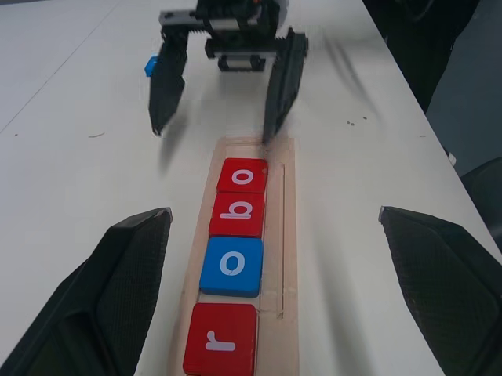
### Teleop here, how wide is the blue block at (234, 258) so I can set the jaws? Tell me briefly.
About 1.2 inches.

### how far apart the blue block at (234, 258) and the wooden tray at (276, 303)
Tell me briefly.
Estimated: 1.2 inches.

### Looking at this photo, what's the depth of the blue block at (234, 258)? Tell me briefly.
Somewhere near 6.4 inches.

